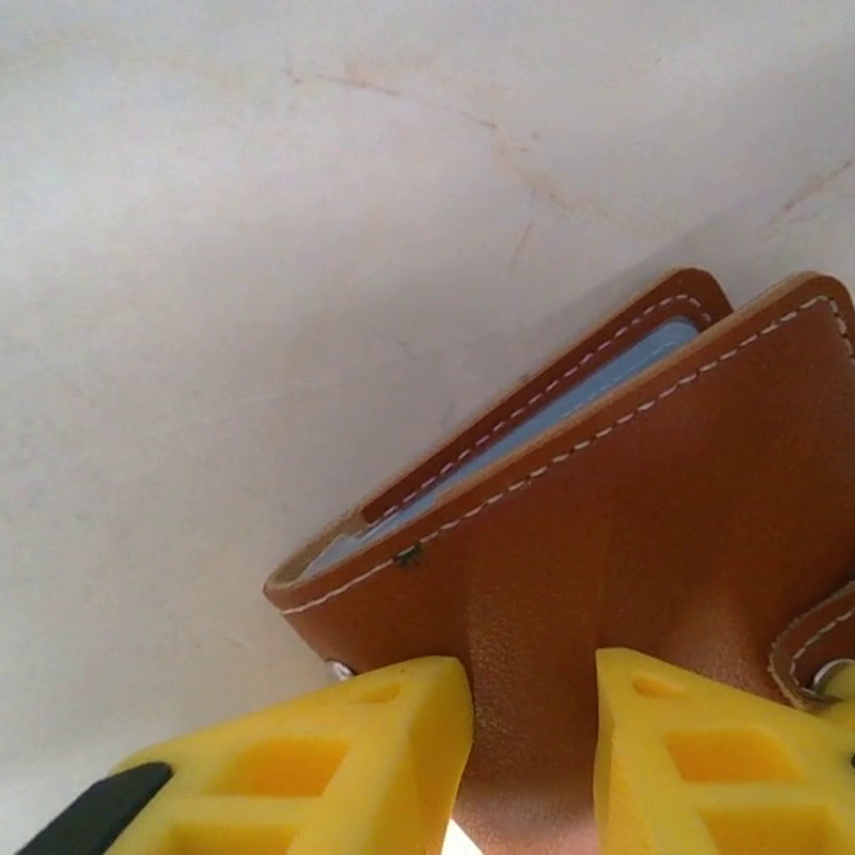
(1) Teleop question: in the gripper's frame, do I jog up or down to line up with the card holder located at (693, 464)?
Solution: up
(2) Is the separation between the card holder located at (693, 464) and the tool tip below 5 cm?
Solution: yes
